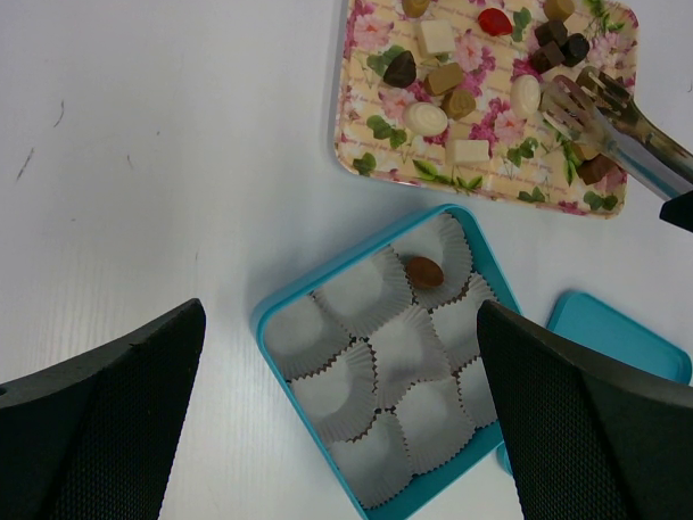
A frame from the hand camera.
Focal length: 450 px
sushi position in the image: not in the image
